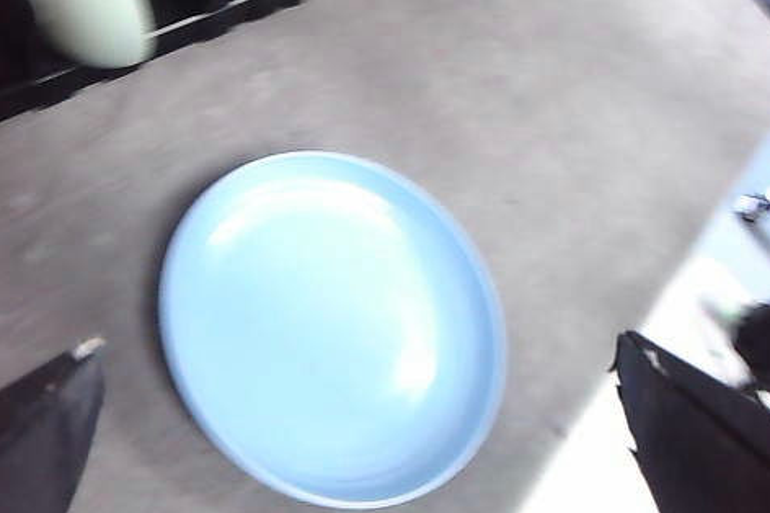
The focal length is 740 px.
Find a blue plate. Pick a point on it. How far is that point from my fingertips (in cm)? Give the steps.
Where the fingertips would meet: pixel (367, 359), depth ≈ 12.3 cm
Blue plate: pixel (333, 334), depth ≈ 42.1 cm
Ahead = object depth - fingertip depth = 42.1 - 12.3 = 29.8 cm
Right of the fingertips ≈ -1.7 cm
Down from the fingertips ≈ 5.7 cm
Straight-line distance = √(ahead² + right² + down²) = √(29.8² + (-1.7)² + 5.7²) = 30.4 cm
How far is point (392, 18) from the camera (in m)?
0.585
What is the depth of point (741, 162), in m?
0.694
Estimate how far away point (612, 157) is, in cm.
61.7
